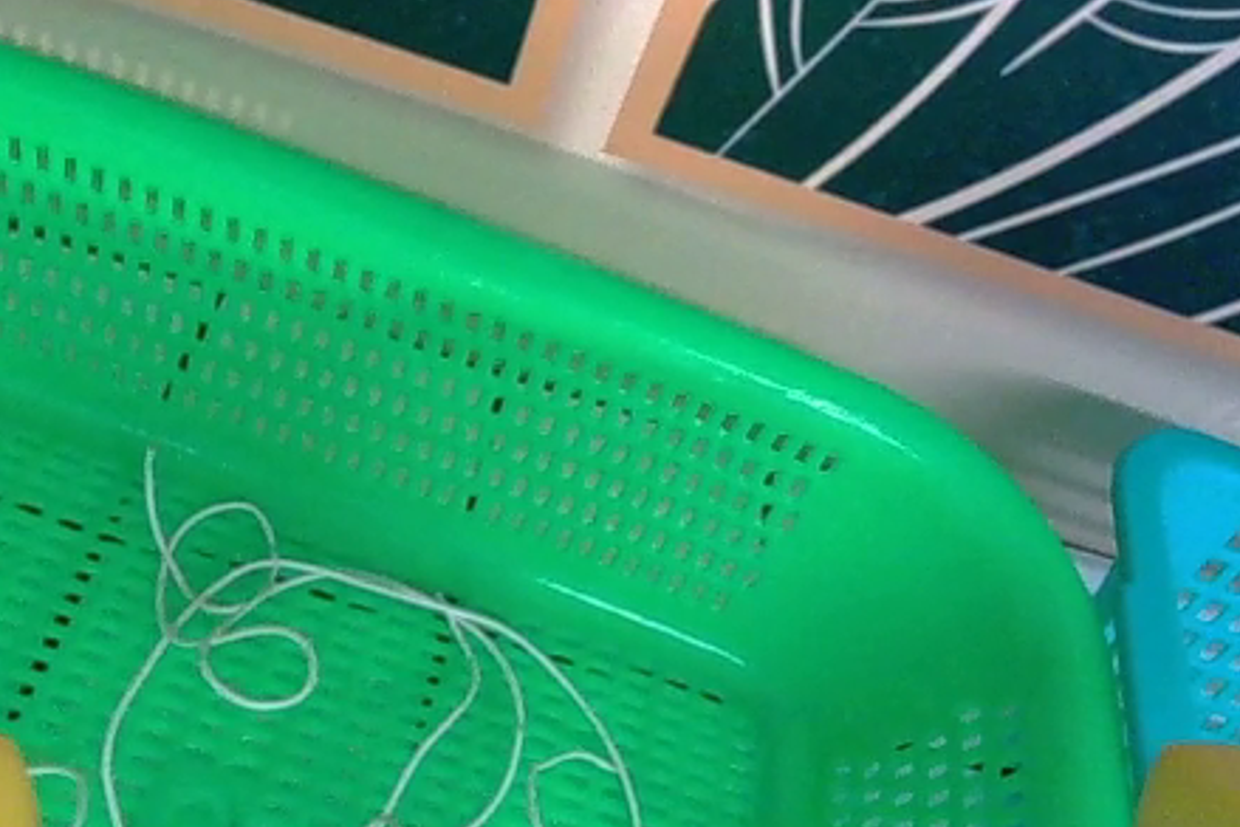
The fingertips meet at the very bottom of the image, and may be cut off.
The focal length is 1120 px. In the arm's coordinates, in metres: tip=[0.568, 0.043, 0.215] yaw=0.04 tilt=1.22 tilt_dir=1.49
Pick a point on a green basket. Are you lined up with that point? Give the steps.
Green basket: pixel (518, 371)
Where the gripper would land, going straight down: below the image
Gap right in the image ≈ 0.024 m
Gap up in the image ≈ 0.164 m
Image right, in the arm's axes = (cos(yaw), sin(yaw)) = (cos(0.04), sin(0.04)) = (0.999, 0.040)
Image up, in the arm's axes = (-sin(yaw), cos(yaw)) = (-0.040, 0.999)
Move = gap right × image right + gap up × image up = 0.024 × (0.999, 0.040) + 0.164 × (-0.040, 0.999) = (0.017, 0.165) m
Goal = tip + move = (0.568, 0.043) + (0.017, 0.165) = (0.585, 0.208) m
Length of the move = √(0.017² + 0.165²) = 0.166 m
Lined up (within 0.02 m)? 0.166 ≥ 0.02, so no
